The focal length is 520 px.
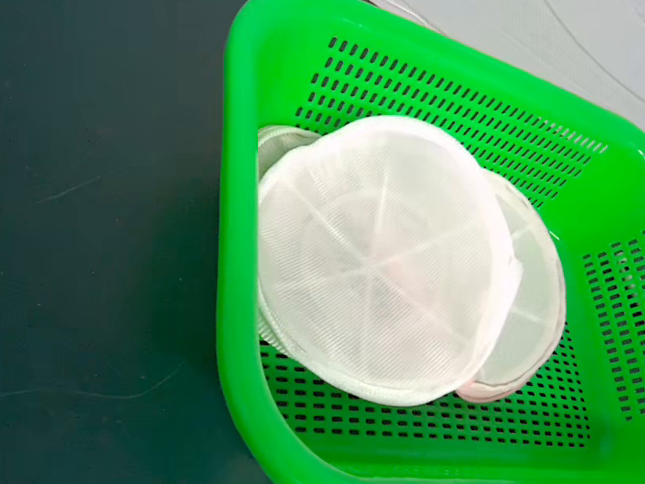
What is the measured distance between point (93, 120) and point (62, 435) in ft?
0.57

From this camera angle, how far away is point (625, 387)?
0.40 meters

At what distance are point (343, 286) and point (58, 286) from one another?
15.2 centimetres

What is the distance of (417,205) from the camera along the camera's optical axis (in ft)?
1.05

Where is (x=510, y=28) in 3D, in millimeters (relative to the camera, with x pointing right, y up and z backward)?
(174, 183, -529)

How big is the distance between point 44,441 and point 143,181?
0.485ft

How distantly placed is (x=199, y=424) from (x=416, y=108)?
232mm

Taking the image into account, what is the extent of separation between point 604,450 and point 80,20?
0.46 metres

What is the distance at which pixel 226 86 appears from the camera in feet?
0.81

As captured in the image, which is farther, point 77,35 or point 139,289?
point 77,35

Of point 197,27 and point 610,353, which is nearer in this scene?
point 197,27

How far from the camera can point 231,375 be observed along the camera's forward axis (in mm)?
186

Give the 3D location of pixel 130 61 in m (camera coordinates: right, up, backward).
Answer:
(-0.125, 0.107, -0.348)

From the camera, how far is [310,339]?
0.905 feet

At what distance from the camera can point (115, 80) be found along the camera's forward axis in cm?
33.5

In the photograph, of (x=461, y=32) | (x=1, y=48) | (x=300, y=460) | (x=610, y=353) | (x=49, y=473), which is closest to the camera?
(x=300, y=460)

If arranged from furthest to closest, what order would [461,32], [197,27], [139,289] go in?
[461,32] → [197,27] → [139,289]

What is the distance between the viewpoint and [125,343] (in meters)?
0.27

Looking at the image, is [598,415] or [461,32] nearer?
[598,415]

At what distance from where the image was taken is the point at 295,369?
303 mm

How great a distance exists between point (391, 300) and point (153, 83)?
0.20 m

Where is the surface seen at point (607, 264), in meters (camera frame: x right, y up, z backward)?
(0.232, -0.020, -0.446)

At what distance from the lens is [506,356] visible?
0.36 m
